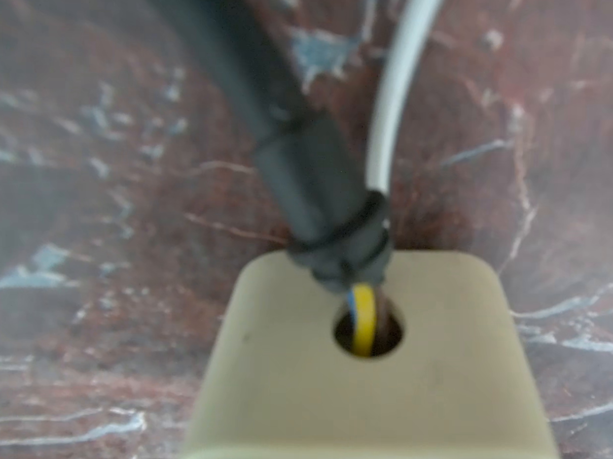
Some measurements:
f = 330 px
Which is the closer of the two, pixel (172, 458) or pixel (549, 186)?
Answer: pixel (549, 186)
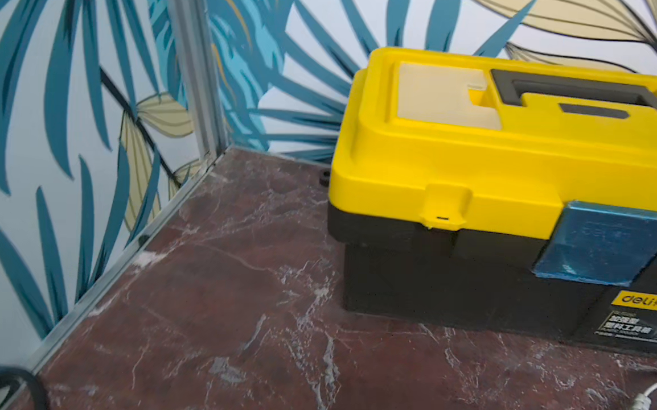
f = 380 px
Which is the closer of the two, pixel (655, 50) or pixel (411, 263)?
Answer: pixel (411, 263)
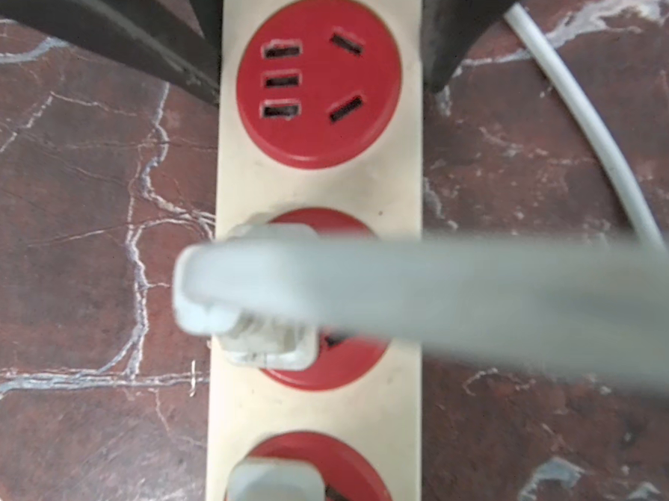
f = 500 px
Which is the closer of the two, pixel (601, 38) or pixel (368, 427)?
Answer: pixel (368, 427)
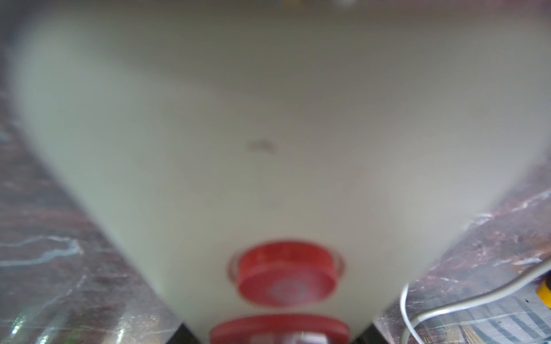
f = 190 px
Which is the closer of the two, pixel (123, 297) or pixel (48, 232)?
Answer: pixel (48, 232)
